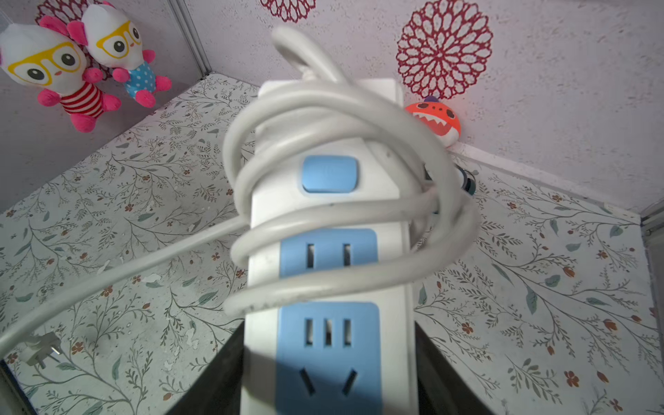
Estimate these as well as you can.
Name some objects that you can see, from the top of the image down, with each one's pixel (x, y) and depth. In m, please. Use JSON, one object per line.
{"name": "plush toy with glasses", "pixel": [108, 35], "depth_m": 0.518}
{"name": "orange shark toy", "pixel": [442, 121], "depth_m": 0.463}

